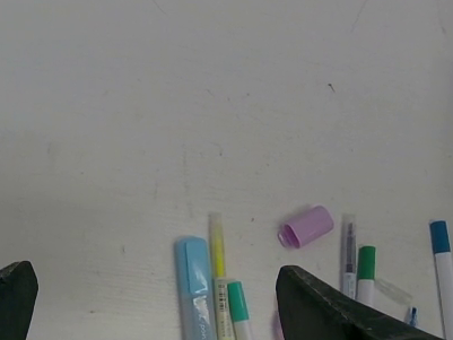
**What distance is the yellow pen @ (215, 219) from the robot's fingertips? (in centimetres) Format: JSON**
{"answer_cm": 22.1}

**What forward distance along the gripper's axis separates the fingertips from the teal cap @ (367, 253)? (in centimetres) Format: JSON**
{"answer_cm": 14.3}

**In which direction and by how much should the end effector translate sideways to align with the teal cap @ (367, 253)? (in centimetres) Format: JSON Positive means right.**
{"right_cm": 17.6}

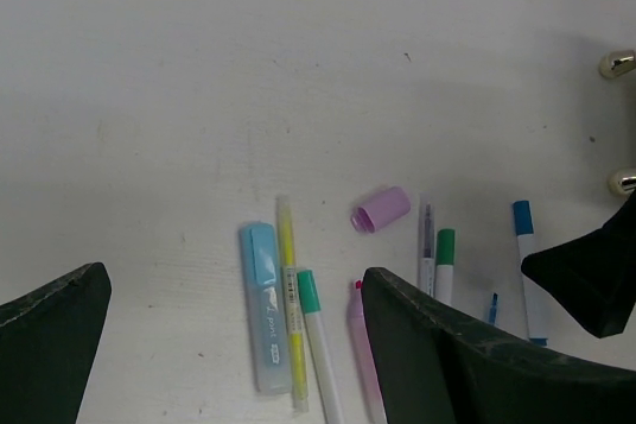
**What distance is the yellow pen from the robot's fingertips? (in centimetres) Format: JSON**
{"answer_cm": 19.1}

**What forward distance along the gripper's axis separates the fingertips from the teal cap @ (307, 288)? (in centimetres) Format: JSON**
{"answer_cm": 9.6}

**In which direction and by how much should the end effector translate sideways to align with the teal cap @ (307, 288)? (in centimetres) Format: JSON Count right as positive.**
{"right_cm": 4.7}

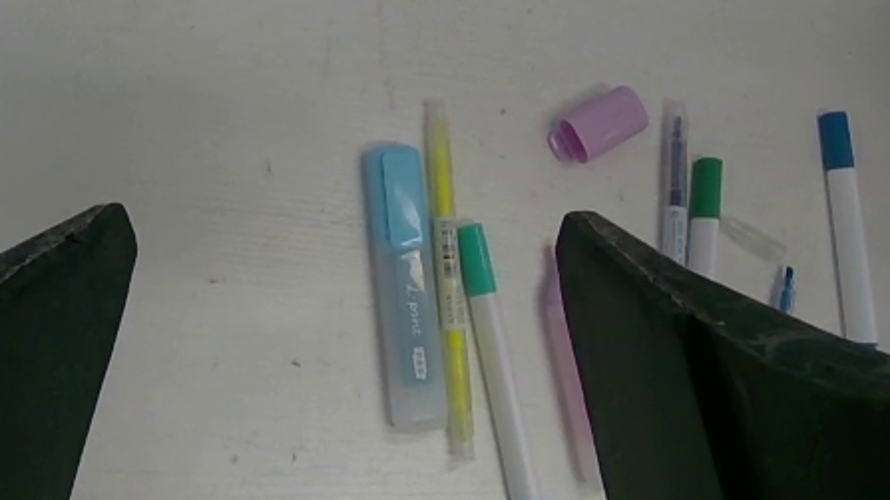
**What distance is the teal cap @ (474, 255) from the robot's fingertips? (in centimetres) Format: JSON**
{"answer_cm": 19.9}

**What forward distance along the gripper's axis separates the fingertips from the yellow pen? (in centimetres) Format: JSON**
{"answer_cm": 7.3}

**In which direction and by how much should the end effector translate sideways to align with the yellow pen? (in centimetres) Format: JSON Use signs: + is right.**
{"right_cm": 4.0}

